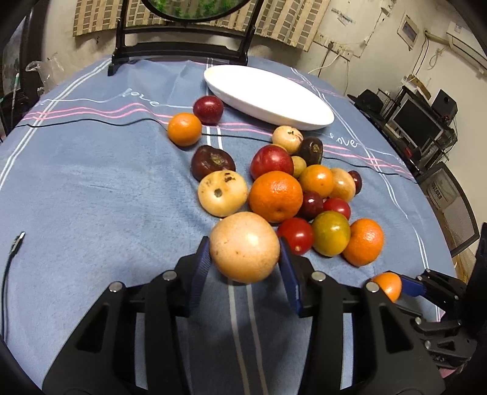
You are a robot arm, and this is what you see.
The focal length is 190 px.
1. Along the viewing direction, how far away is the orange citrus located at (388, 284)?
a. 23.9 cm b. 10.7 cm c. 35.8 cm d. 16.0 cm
b.
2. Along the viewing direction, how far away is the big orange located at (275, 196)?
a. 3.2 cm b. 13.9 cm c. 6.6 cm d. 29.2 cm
b.
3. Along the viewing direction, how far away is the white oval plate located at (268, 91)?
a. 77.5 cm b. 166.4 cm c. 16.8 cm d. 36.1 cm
d.
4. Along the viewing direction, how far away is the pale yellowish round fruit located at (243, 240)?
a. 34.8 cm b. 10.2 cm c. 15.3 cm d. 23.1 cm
b.
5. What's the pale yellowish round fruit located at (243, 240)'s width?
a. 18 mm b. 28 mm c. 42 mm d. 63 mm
c.
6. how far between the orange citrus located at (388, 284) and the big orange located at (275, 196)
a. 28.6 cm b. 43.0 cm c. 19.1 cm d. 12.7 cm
d.
